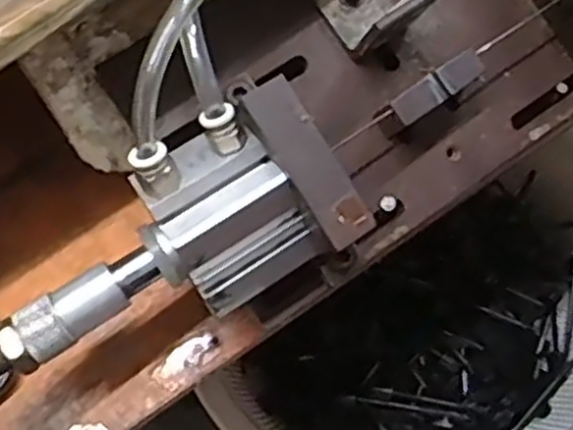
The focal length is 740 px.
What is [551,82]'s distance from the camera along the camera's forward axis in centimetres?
38.1

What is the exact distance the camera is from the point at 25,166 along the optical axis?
0.38 metres

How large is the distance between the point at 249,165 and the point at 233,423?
0.28 metres

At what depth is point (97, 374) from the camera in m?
0.36

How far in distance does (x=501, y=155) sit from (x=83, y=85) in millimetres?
210

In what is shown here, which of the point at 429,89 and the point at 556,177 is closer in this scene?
the point at 429,89

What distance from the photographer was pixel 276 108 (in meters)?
0.28

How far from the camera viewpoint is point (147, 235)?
1.000 ft

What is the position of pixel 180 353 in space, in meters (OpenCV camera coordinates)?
(-0.050, 0.066, 0.363)

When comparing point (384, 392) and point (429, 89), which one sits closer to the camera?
point (429, 89)

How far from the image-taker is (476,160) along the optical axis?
0.37 meters

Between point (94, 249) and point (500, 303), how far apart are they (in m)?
0.32

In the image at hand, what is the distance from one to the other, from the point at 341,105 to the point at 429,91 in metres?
0.05

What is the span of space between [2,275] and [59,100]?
9.3 cm

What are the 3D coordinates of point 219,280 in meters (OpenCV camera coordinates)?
(-0.027, 0.026, 0.306)

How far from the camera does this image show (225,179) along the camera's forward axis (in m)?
0.30

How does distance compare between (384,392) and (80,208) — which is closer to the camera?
(80,208)

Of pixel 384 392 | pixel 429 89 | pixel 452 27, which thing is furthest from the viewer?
pixel 384 392

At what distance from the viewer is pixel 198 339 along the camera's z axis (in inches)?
14.41

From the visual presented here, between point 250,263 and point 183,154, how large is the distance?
5.3 centimetres

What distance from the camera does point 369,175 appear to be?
1.186 feet

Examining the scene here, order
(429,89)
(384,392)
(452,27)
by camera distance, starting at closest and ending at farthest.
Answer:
1. (429,89)
2. (452,27)
3. (384,392)

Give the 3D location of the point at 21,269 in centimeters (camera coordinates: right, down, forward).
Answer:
(-13.2, 2.7, 37.9)
